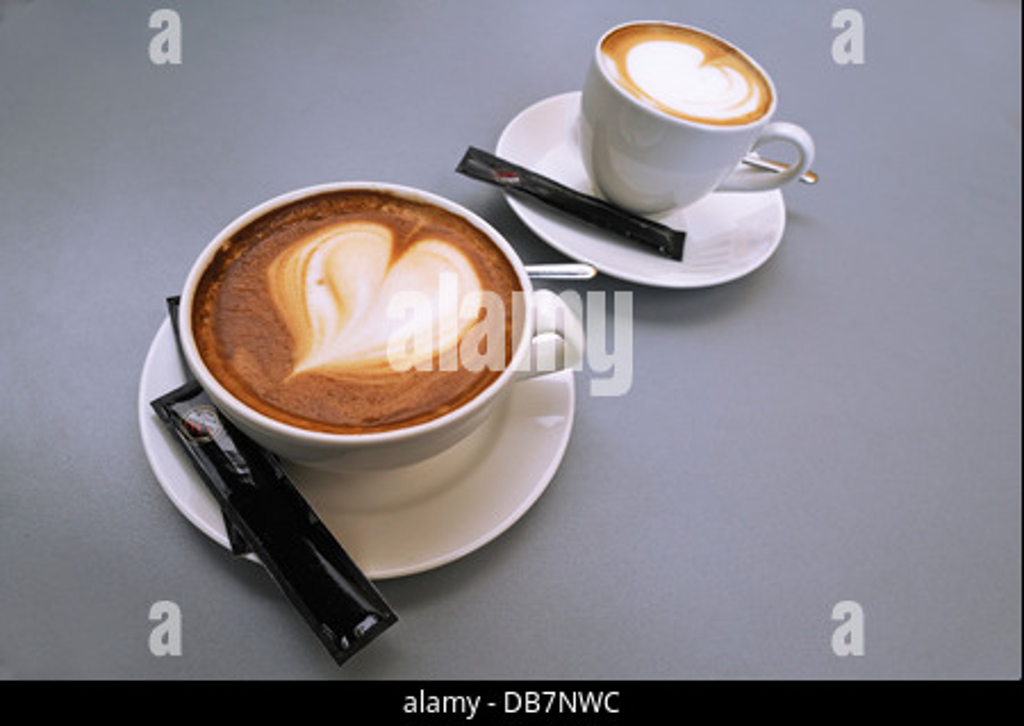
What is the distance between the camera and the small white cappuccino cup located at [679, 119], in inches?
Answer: 16.8 in.
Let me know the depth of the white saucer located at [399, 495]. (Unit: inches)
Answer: Approximately 13.8 in.
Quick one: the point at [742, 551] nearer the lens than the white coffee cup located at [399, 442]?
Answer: No
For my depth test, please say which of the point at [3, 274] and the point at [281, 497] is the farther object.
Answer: The point at [3, 274] lies farther out.
